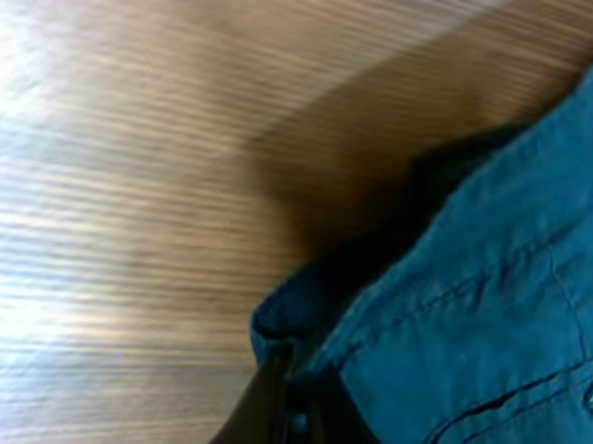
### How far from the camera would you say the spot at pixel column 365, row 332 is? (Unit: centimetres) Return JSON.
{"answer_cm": 11.8}

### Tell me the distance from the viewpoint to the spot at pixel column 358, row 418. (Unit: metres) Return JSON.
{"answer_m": 0.061}

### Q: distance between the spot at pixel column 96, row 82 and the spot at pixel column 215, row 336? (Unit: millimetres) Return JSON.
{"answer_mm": 70}

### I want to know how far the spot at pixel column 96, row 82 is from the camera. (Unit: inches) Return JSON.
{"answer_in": 3.4}

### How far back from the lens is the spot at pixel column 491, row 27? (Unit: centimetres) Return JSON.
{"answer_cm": 10.7}

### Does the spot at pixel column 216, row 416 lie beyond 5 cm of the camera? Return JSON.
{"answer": true}

